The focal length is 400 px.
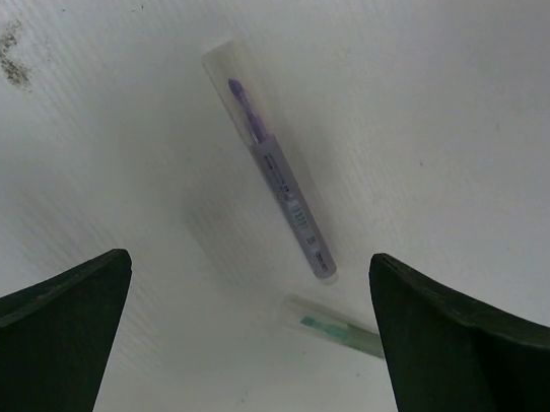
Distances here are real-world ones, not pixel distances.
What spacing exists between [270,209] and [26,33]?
11.8cm

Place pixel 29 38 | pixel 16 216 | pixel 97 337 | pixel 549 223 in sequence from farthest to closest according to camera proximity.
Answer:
pixel 549 223 → pixel 16 216 → pixel 29 38 → pixel 97 337

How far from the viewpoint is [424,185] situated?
0.19m

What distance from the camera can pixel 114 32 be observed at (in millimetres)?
144

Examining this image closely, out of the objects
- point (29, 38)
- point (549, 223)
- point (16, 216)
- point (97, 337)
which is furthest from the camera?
point (549, 223)

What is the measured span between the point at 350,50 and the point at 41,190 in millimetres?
143

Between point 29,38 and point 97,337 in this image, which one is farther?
point 29,38

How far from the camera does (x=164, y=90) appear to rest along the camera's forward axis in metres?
0.16

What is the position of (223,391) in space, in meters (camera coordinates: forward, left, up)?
(0.240, 0.032, -0.114)

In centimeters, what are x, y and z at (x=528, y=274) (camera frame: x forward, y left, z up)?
(21.8, -13.8, -3.7)

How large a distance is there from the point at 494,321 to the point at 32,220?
183 mm

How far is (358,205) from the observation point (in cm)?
18.8

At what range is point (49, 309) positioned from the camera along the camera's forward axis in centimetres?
9.2

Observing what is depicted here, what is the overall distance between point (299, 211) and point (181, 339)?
3.96 inches

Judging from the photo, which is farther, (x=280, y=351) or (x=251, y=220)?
(x=280, y=351)

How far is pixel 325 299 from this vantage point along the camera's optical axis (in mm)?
213

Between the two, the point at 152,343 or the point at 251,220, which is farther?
the point at 152,343

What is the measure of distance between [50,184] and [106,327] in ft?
0.26

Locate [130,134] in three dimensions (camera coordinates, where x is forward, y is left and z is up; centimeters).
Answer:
(16.2, 6.0, 3.0)

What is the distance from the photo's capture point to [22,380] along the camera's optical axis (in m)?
0.08

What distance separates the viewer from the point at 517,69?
0.17m

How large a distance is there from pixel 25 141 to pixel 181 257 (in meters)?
0.08

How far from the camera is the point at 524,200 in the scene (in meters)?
0.20
